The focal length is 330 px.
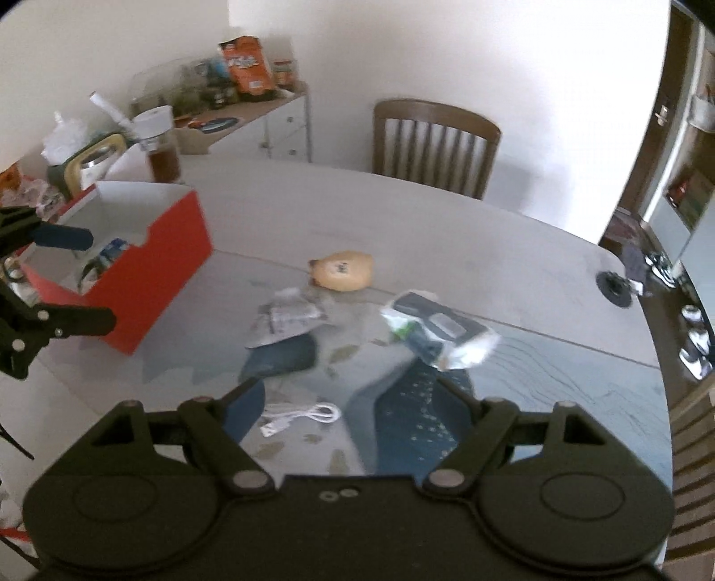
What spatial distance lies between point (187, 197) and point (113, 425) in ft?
1.256

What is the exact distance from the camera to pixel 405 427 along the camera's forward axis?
0.981ft

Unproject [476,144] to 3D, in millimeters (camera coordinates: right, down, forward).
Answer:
(443, -561, 1008)

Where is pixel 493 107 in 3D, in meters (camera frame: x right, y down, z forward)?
(0.495, -0.678, 0.922)

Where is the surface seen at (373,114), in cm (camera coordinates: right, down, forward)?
(9.2, -70.8, 109.3)

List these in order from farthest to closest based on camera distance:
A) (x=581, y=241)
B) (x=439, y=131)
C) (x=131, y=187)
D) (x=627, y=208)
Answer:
(x=627, y=208) > (x=439, y=131) > (x=581, y=241) > (x=131, y=187)

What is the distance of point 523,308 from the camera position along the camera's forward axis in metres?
0.401

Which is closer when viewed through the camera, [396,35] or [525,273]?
[525,273]

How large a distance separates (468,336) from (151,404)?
33.0cm

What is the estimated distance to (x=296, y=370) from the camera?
1.114 ft

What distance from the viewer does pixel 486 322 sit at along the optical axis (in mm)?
385

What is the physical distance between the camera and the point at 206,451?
0.063 m

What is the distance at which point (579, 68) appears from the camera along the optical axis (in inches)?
26.72

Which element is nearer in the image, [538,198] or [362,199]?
[362,199]

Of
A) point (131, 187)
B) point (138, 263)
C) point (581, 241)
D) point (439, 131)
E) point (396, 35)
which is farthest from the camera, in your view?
point (439, 131)

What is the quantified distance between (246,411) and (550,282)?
0.478 meters

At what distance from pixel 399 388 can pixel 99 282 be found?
1.092 feet

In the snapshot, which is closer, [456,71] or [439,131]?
[456,71]

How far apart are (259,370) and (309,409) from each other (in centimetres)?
7.4

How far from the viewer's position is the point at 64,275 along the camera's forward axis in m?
0.428

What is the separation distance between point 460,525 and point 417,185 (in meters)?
0.625

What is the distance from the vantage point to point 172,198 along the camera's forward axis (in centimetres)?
41.1

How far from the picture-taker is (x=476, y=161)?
1045mm
